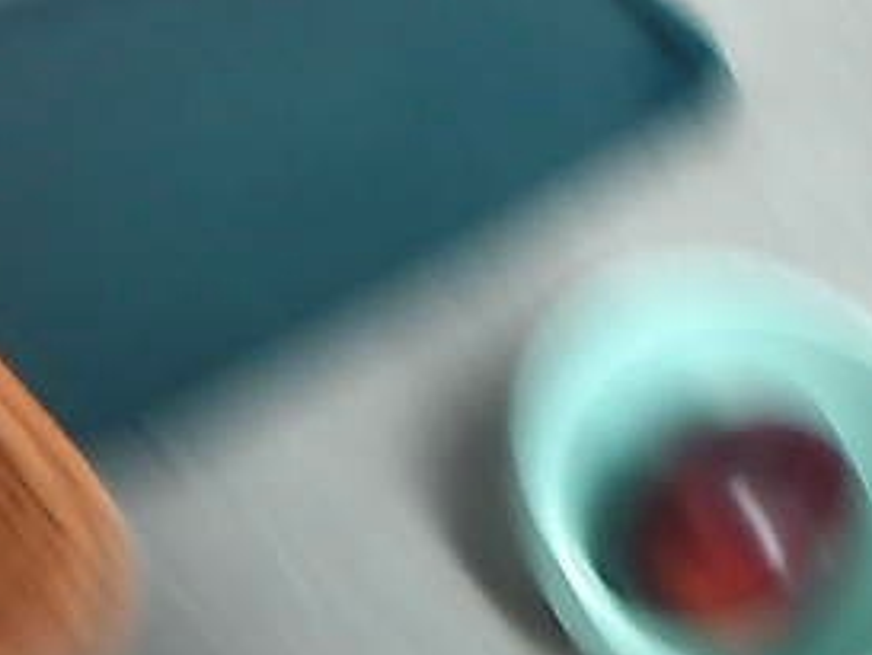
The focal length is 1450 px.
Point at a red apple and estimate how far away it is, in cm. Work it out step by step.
Location: (752, 506)
Endpoints: (683, 620), (801, 426)
Size in pixels = sqrt((801 - 683)^2 + (620 - 426)^2) = 227 px
Real size: about 5.7 cm
Depth = focal length * real size / size in pixels = 1450 * 5.7 / 227 = 36.4 cm
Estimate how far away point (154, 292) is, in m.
0.396
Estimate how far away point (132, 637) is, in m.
0.348
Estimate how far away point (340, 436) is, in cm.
39.2
